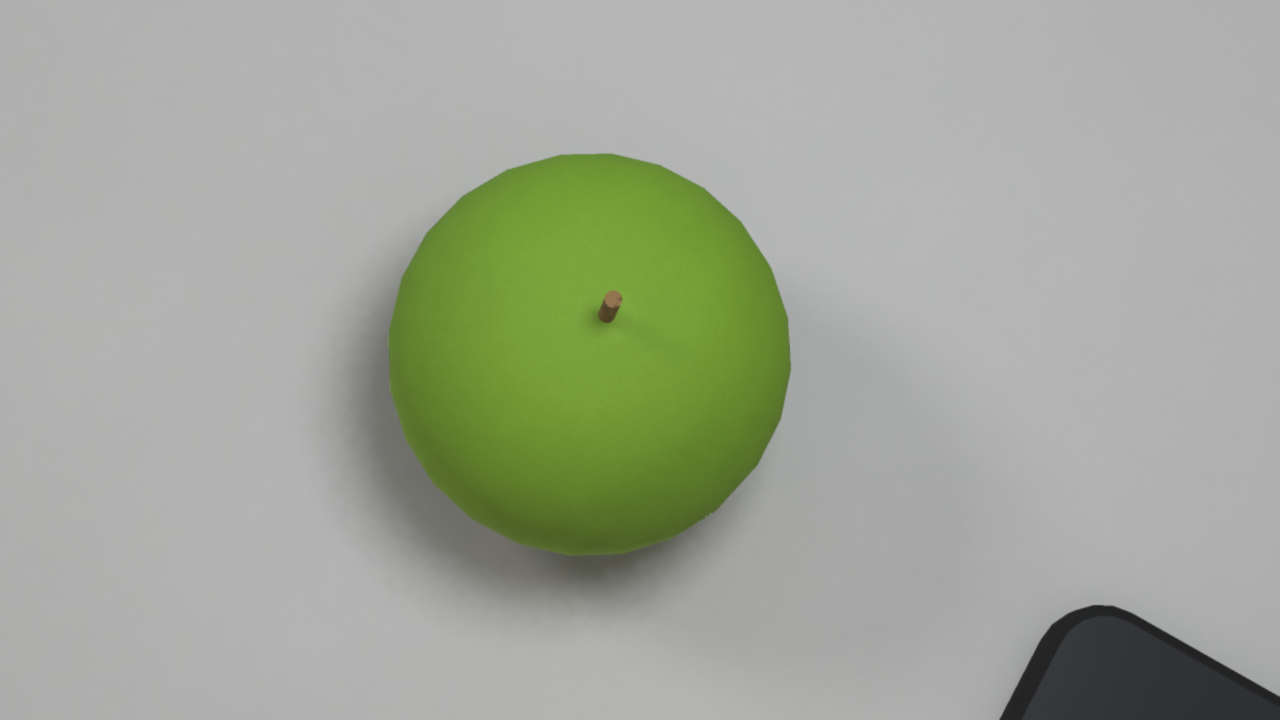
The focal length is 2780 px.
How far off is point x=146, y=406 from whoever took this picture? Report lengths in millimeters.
about 449 mm
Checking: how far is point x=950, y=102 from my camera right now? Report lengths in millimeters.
about 474 mm
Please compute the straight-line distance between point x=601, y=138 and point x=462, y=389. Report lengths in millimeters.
about 76 mm
